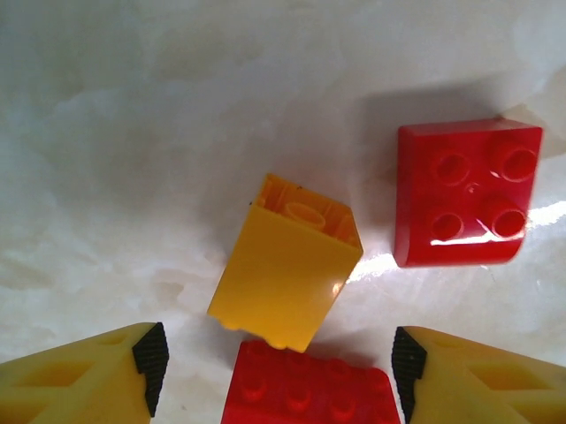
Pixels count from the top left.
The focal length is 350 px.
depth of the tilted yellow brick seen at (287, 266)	4 inches
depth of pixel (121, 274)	5 inches
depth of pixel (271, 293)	4 inches
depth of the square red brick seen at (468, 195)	4 inches
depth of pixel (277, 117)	4 inches
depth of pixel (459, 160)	3 inches
